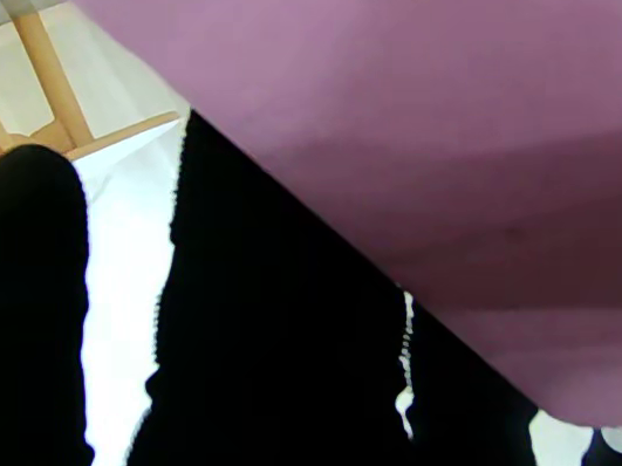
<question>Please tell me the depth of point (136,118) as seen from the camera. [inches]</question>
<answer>19.1 inches or so.</answer>
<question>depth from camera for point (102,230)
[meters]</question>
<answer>It's about 0.464 meters away.</answer>
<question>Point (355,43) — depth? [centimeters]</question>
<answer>The depth is 7.0 centimeters.</answer>
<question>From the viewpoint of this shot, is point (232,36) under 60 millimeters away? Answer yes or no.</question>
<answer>no</answer>
